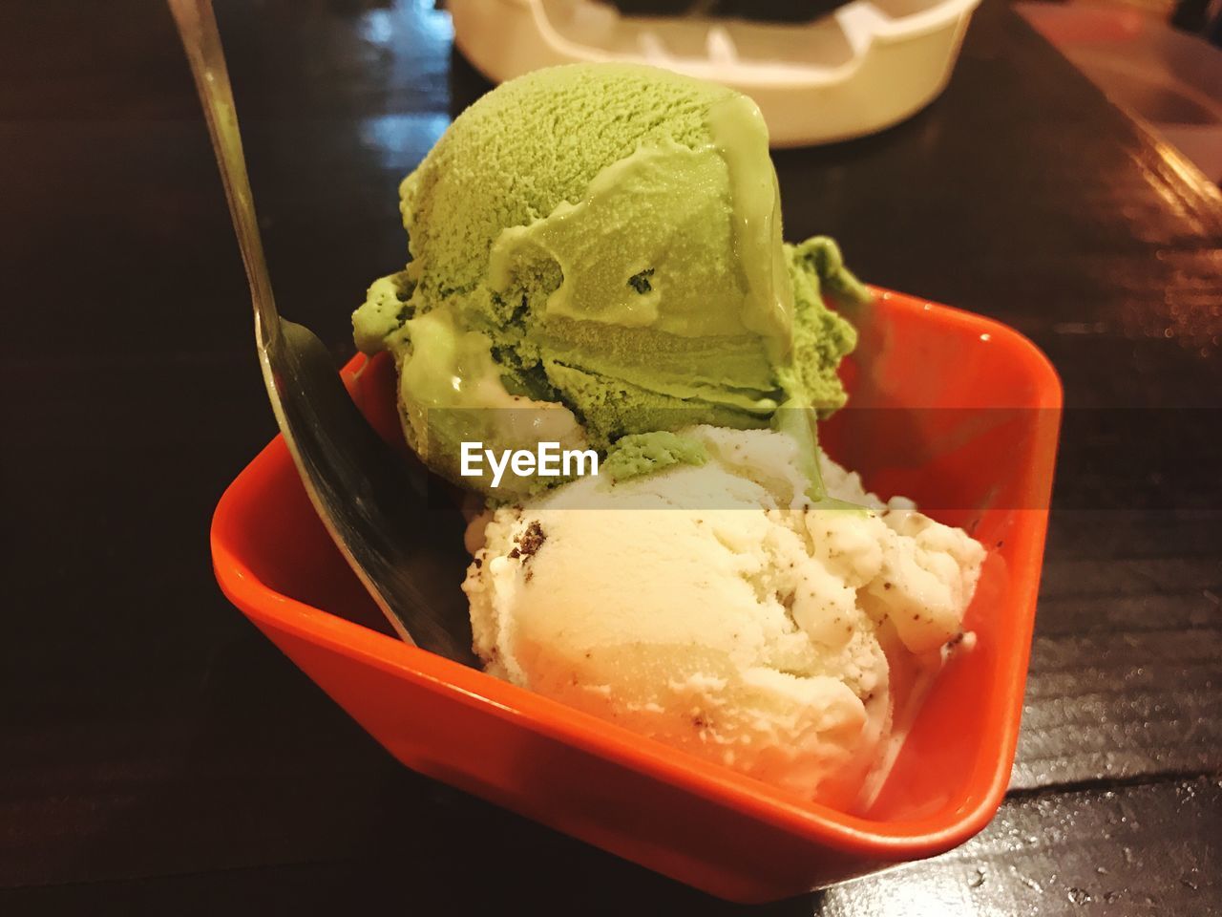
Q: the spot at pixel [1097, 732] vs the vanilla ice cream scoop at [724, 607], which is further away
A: spot at pixel [1097, 732]
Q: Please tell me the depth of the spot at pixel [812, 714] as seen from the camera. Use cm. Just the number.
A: 14.5
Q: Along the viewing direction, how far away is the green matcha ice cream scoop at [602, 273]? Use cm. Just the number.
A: 15.9
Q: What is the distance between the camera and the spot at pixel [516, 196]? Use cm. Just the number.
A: 16.2
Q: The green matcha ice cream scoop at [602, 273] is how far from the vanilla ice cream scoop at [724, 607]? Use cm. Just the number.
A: 4.8
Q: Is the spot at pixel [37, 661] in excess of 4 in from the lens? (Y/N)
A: Y.
